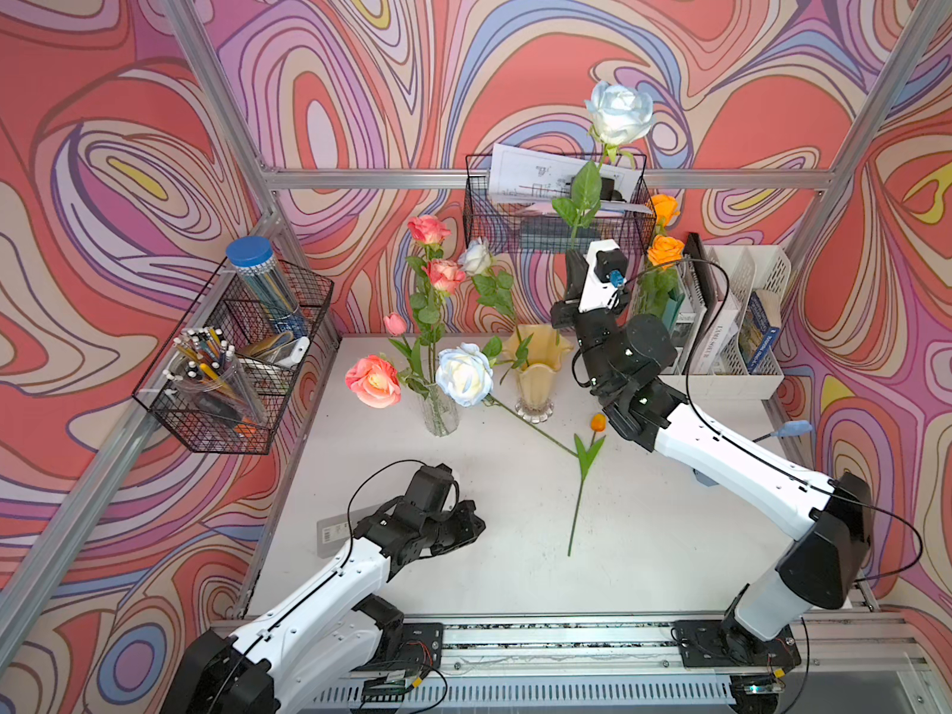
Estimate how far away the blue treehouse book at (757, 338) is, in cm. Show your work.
True size ≈ 16.0 cm
Endpoints: (747, 371), (767, 306)
Size in the image = √((767 − 747)² + (371 − 306)²) = 68 px
Focal length ≈ 440 px
Distance from the camera = focal length × true size ÷ size in the image = 440 × 16.0 ÷ 68 = 103.5 cm
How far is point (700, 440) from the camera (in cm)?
50.7
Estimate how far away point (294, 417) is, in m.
1.065
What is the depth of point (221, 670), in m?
0.445
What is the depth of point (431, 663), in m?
0.728
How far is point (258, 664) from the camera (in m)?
0.418
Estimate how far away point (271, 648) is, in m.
0.433
